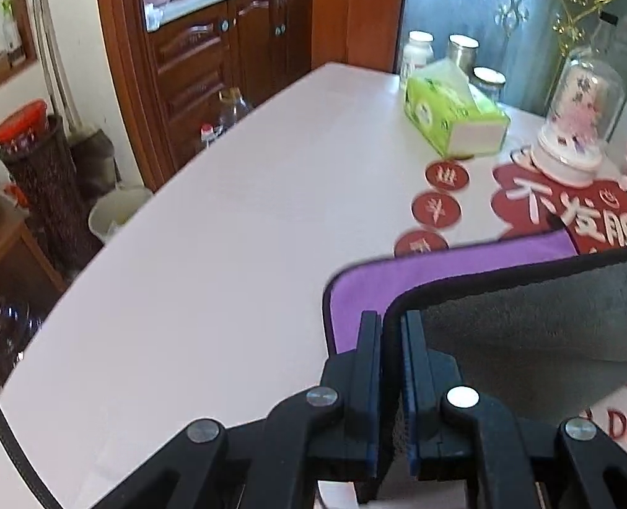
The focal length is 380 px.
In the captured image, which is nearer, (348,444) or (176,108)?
(348,444)

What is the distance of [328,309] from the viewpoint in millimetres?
326

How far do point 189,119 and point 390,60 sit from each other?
1.001 m

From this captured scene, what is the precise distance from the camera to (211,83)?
1.433m

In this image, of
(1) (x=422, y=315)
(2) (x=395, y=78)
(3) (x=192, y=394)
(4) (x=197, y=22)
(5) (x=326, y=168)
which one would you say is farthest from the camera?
(4) (x=197, y=22)

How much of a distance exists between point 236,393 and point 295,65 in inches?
79.53

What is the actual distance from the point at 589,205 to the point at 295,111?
451 millimetres

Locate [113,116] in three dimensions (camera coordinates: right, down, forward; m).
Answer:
(-0.717, -0.454, 1.138)

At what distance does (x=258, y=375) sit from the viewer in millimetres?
293

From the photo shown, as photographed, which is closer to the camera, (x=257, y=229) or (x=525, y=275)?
(x=525, y=275)

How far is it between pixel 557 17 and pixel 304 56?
1750mm

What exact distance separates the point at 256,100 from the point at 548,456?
6.214ft

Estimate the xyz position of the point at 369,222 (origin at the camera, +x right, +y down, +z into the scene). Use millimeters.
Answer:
(59, -33, 397)

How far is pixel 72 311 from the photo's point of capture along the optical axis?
33.1cm

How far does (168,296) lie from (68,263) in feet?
3.977

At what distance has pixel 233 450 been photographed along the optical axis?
0.231 feet

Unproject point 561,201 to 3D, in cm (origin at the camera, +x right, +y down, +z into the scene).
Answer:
(31.7, -6.5, 41.3)

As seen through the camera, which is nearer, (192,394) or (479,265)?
(192,394)

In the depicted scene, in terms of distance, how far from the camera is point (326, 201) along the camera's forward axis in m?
0.420

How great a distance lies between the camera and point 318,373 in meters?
0.293

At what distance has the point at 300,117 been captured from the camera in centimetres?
54.4

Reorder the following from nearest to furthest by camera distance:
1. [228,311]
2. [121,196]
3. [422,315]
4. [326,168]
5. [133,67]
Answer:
1. [422,315]
2. [228,311]
3. [326,168]
4. [133,67]
5. [121,196]

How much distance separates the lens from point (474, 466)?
62 mm
